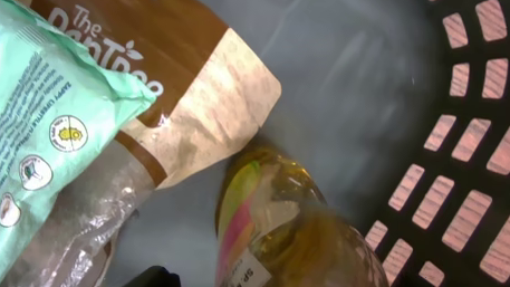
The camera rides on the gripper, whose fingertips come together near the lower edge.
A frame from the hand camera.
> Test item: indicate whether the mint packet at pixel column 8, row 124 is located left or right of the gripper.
Looks like left.
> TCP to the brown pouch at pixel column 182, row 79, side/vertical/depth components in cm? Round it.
4 centimeters to the left, 3 centimeters up and 8 centimeters forward.
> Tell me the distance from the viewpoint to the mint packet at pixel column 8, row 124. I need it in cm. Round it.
Somewhere near 13 centimeters.
